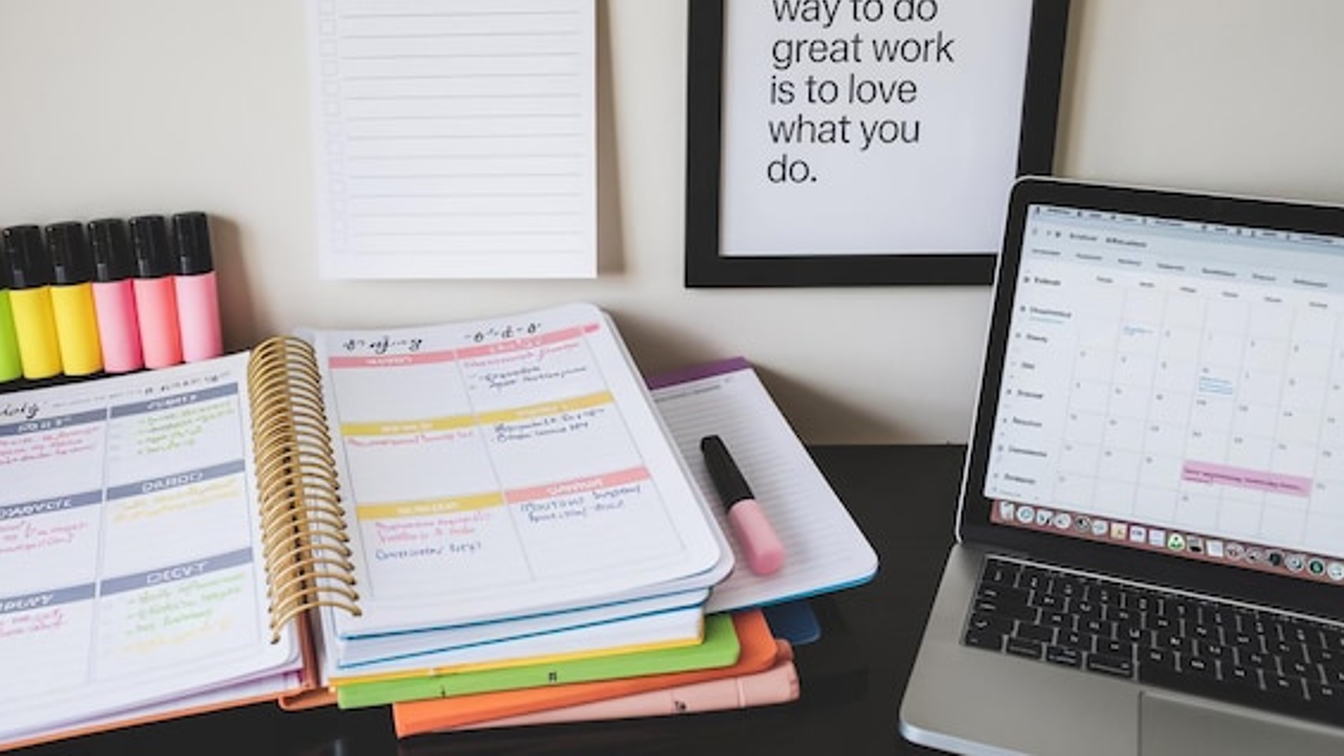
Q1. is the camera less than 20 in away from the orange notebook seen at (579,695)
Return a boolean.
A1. False

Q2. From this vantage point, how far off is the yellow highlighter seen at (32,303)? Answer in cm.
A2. That's 119 cm.

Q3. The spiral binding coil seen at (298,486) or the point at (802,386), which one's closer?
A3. The spiral binding coil seen at (298,486).

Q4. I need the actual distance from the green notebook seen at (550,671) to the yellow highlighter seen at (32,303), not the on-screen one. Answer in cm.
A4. 42 cm or so.

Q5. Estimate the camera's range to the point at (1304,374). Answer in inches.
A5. 43 in or so.

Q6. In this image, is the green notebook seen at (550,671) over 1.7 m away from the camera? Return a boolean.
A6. False

